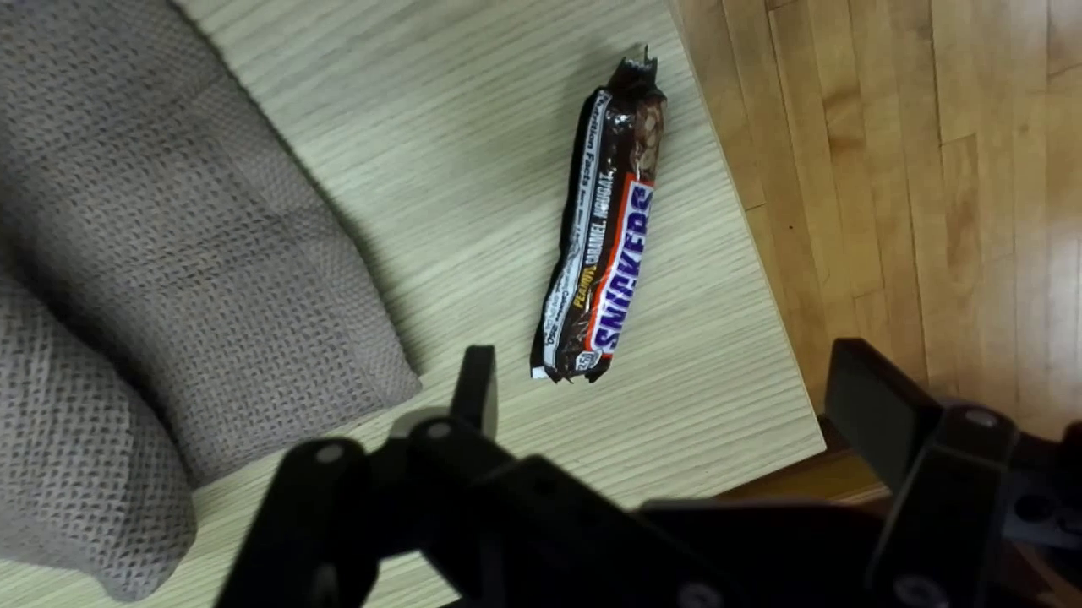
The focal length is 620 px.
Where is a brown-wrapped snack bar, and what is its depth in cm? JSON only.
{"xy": [621, 119], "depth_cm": 21.4}
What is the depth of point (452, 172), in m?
0.248
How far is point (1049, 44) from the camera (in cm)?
88.7
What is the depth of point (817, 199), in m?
0.977
